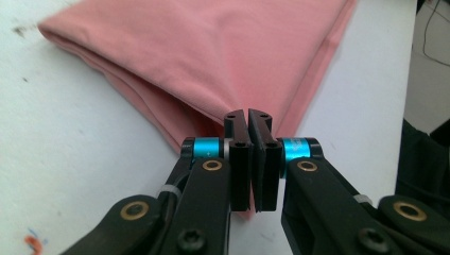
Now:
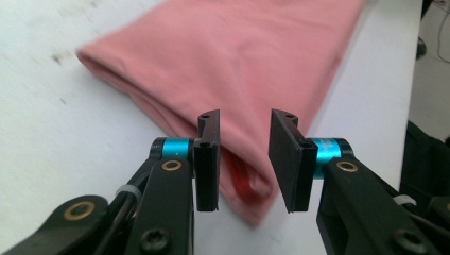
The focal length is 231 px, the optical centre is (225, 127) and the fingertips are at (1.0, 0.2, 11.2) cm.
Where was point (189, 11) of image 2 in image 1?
out of view
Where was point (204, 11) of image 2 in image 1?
out of view
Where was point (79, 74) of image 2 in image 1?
[44, 49]
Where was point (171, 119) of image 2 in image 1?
[152, 102]
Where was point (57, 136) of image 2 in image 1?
[17, 120]
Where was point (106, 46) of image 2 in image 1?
[69, 18]
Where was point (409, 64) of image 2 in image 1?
[406, 54]
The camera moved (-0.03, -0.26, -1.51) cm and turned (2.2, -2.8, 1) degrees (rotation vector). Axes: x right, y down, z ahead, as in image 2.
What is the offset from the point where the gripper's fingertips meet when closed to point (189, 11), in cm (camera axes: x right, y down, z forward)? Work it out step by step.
In image 1: out of view, so can't triangulate
Depth ≈ 21.1 cm
Right of the camera = (x − centre x) × depth / focal length = (189 − 225) × 21.1 / 231 = -3.3 cm
Down from the camera = (y − centre y) × depth / focal length = (11 − 127) × 21.1 / 231 = -10.6 cm
Offset = (right, down, depth) − fingertips = (-3.3, -10.6, 21.1) − (1.0, 0.2, 11.2) = (-4.3, -10.8, 9.9) cm
Between the fingers? no
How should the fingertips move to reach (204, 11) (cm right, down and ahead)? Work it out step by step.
In image 1: out of view, so can't triangulate
Depth ≈ 21.9 cm
Right of the camera = (x − centre x) × depth / focal length = (204 − 225) × 21.9 / 231 = -2.0 cm
Down from the camera = (y − centre y) × depth / focal length = (11 − 127) × 21.9 / 231 = -11.0 cm
Offset = (right, down, depth) − fingertips = (-2.0, -11.0, 21.9) − (1.0, 0.2, 11.2) = (-3.0, -11.2, 10.7) cm
Between the fingers? no
